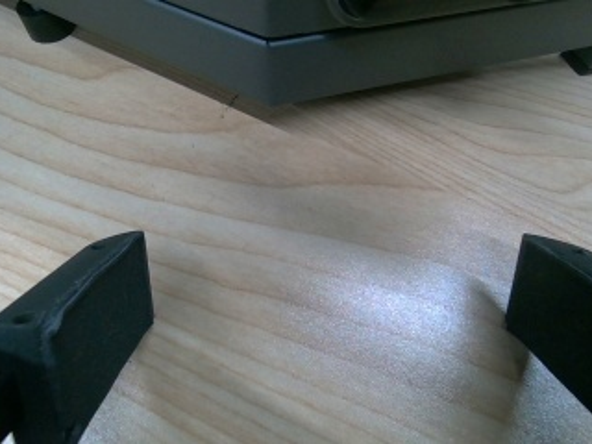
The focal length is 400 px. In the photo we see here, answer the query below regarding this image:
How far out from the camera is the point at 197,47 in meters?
0.152

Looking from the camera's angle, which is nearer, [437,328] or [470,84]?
[437,328]

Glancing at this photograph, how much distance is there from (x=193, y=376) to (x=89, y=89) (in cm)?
14.1

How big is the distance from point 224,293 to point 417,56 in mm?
119

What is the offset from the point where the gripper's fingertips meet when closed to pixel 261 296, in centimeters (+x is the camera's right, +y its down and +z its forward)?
(-2.0, 2.0, 2.9)

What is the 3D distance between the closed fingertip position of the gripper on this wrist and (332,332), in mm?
39

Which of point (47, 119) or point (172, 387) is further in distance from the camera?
point (47, 119)

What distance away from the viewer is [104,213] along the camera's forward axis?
0.157 m

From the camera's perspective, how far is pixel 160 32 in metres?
0.157

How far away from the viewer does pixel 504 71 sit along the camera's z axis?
0.653 ft

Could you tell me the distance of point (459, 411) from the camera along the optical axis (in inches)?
4.93

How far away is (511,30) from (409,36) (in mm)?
49

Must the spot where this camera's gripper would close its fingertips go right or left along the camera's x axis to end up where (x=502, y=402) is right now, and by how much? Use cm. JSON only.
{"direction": "right", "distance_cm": 5.7}

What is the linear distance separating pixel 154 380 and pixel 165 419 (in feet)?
0.042

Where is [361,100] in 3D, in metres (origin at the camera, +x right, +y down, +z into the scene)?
(0.031, -0.057, 0.188)

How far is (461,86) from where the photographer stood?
0.634ft

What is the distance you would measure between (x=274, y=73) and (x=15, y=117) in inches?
4.87

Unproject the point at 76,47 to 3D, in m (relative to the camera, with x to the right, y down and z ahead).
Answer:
(-0.110, -0.088, 0.199)

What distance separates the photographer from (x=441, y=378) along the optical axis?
0.426 ft

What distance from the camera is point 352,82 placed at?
0.160m

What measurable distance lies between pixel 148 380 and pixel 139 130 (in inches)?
4.23

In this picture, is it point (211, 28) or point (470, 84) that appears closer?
point (211, 28)

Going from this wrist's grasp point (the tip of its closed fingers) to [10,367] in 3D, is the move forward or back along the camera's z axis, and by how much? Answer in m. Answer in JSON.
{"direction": "back", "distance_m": 0.052}

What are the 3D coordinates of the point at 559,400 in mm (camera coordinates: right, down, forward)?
(71, 48, 108)

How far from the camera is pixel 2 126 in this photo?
17.6 centimetres
